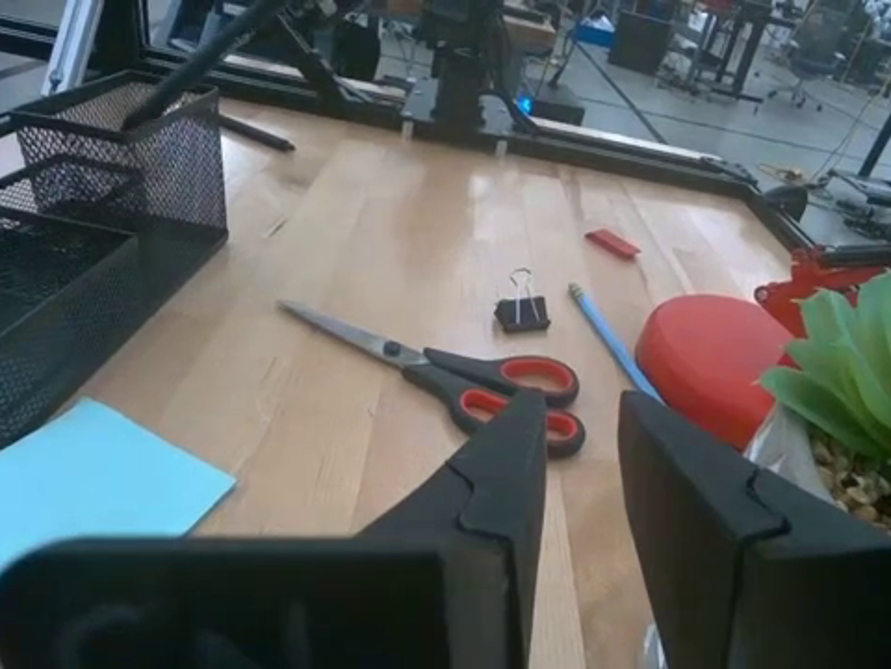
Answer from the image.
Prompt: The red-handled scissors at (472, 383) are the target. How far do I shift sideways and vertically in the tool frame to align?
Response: left: 3.8 cm, then down: 8.4 cm

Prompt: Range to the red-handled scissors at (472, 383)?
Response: 32.2 cm

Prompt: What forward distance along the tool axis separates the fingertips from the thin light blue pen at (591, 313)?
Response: 30.1 cm

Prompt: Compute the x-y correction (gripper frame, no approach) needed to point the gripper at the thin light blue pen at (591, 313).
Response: right: 3.7 cm, then down: 8.0 cm

